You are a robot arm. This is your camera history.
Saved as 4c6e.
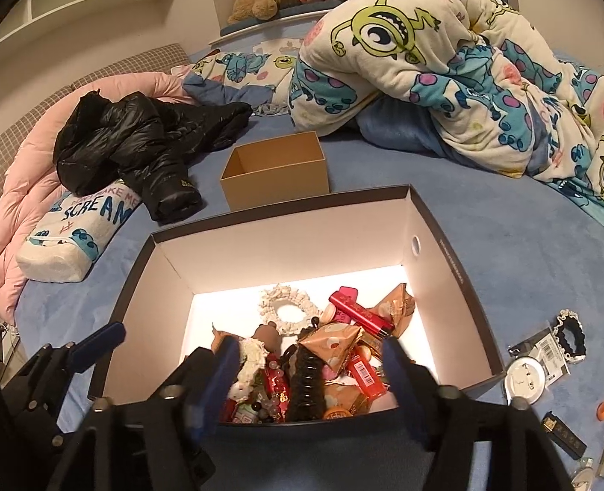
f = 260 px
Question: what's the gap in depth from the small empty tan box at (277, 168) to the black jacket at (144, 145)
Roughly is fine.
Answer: Approximately 10 cm.

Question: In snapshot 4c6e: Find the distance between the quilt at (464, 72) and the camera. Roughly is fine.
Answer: It's about 41 cm away.

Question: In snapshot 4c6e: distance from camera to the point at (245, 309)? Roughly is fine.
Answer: Estimated at 32 cm.

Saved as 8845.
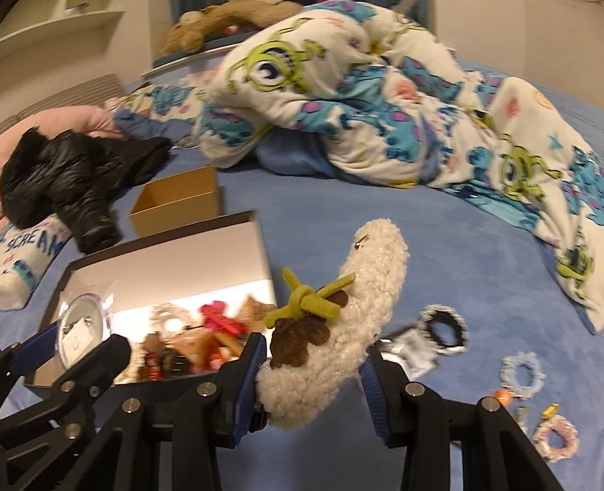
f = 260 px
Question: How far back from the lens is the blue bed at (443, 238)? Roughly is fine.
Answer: It's 44 cm away.

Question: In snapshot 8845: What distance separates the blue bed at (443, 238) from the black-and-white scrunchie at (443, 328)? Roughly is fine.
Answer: They're about 21 cm apart.

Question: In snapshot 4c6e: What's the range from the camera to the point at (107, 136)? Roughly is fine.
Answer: It's 52 cm away.

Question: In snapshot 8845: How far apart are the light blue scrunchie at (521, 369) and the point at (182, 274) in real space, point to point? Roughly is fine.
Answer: Around 48 cm, point to point.

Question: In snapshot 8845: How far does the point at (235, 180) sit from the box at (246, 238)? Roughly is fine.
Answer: I'd say 44 cm.

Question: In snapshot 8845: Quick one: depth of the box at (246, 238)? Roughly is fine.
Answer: Roughly 34 cm from the viewpoint.

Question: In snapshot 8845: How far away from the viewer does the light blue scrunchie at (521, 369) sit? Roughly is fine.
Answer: Maybe 21 cm.

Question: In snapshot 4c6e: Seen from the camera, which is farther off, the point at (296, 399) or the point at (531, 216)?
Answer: The farther one is the point at (531, 216).

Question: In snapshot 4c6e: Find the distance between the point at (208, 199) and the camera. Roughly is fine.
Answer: Its depth is about 58 cm.

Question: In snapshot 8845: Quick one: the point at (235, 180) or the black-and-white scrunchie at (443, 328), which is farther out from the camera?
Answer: the point at (235, 180)

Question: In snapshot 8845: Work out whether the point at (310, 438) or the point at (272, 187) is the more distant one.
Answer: the point at (272, 187)

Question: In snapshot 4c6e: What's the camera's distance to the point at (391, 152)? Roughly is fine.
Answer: Around 60 cm.

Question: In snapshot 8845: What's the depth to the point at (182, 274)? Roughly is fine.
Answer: Approximately 35 cm.

